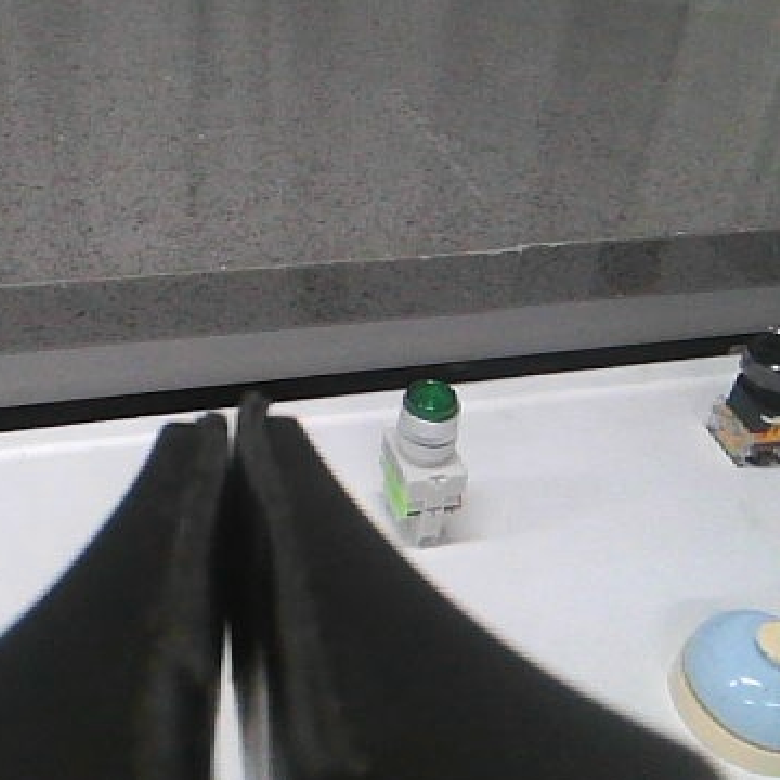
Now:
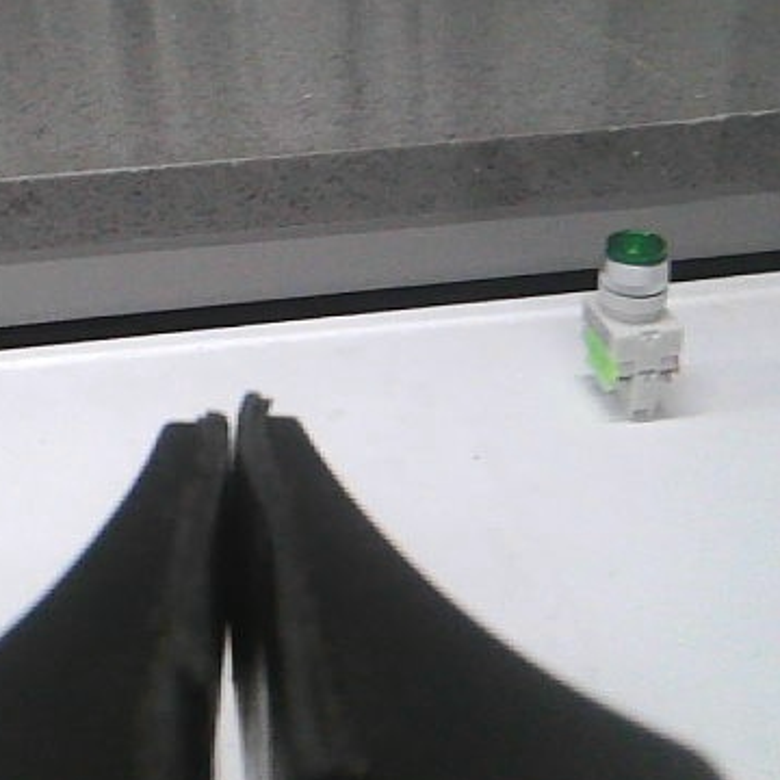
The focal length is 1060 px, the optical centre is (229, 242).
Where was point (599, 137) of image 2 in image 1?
[410, 265]
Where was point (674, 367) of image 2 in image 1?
[458, 503]
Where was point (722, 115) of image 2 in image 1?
[522, 246]
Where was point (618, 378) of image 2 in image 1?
[408, 512]
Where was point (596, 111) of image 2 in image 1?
[410, 234]
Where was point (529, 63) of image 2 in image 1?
[356, 161]
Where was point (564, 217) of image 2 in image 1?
[376, 329]
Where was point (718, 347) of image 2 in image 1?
[504, 462]
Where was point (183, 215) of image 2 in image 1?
[9, 330]
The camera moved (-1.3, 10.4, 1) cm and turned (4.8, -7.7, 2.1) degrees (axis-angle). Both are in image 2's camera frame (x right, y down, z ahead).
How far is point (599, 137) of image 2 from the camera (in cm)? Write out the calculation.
Match in image 1: (410, 265)
Lens distortion: small
Without the rotation = (410, 265) rotated by (-4.8, 7.7, -2.1) degrees = (565, 347)
Disparity in y = 347 - 137 = 210 px
Pixels from centre = 347 - 242 = 105 px
Depth = (focal length * move down - pixels from centre * move ahead) / disparity = (1060 * 10.4 - 105 * 1) / 210 = (11024 - 105) / 210 = 10919 / 210 = 52.0 cm
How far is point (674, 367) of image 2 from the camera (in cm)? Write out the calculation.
Match in image 1: (458, 503)
Lens distortion: small
Without the rotation = (458, 503) rotated by (-4.8, 7.7, -2.1) degrees = (632, 600)
Disparity in y = 600 - 367 = 233 px
Pixels from centre = 600 - 242 = 358 px
Depth = (focal length * move down - pixels from centre * move ahead) / disparity = (1060 * 10.4 - 358 * 1) / 233 = (11024 - 358) / 233 = 10666 / 233 = 45.8 cm
